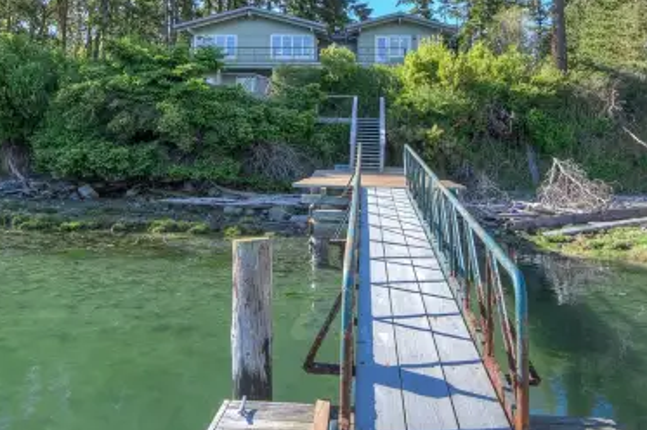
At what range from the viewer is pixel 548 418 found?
3861 millimetres

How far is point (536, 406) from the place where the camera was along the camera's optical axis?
19.5 feet

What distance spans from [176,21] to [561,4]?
22.7 m

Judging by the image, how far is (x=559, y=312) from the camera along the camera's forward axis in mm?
9241

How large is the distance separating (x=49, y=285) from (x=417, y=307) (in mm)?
7398

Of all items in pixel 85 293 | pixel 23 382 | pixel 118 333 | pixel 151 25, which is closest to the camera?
pixel 23 382

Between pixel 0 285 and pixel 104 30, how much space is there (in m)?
28.0

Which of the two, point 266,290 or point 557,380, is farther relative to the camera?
point 557,380

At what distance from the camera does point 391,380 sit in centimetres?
409

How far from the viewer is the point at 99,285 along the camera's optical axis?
10457 mm

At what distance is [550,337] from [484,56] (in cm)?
1561

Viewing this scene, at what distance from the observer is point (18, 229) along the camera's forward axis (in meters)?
15.6

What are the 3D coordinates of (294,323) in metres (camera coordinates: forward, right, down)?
(8.53, -0.42, 1.52)

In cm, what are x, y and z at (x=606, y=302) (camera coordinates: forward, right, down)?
(970, 451, 139)

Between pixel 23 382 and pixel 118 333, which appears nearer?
pixel 23 382

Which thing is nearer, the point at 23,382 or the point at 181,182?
the point at 23,382

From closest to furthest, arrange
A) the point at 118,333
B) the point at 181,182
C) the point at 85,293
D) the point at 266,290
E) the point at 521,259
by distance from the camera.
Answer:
the point at 266,290, the point at 118,333, the point at 85,293, the point at 521,259, the point at 181,182

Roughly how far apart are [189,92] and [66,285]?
1164 centimetres

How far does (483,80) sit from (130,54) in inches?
497

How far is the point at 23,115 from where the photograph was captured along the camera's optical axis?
875 inches

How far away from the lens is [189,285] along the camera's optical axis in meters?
10.6

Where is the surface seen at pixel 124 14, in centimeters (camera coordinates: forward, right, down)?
(3663, -1227, -1233)

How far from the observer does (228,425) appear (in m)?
3.75
